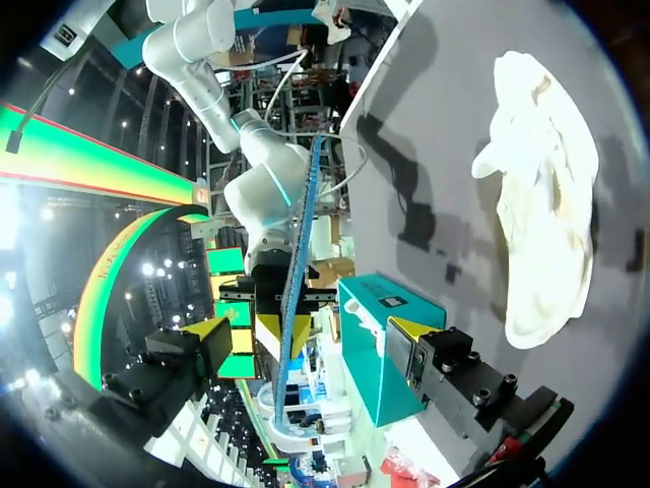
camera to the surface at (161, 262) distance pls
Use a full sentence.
Measured from the camera, the surface at (161, 262) is 5134 millimeters away.
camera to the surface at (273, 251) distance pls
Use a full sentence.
Measured from the camera, the surface at (273, 251) is 304 millimeters away.
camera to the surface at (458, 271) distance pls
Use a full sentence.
Measured from the camera, the surface at (458, 271) is 314 millimeters away.
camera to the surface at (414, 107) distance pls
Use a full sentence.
Measured from the camera, the surface at (414, 107) is 351 millimeters away.
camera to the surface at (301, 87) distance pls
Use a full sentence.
Measured from the camera, the surface at (301, 87) is 2219 millimeters away.
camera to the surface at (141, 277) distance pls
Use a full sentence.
Measured from the camera, the surface at (141, 277) is 4256 millimeters away.
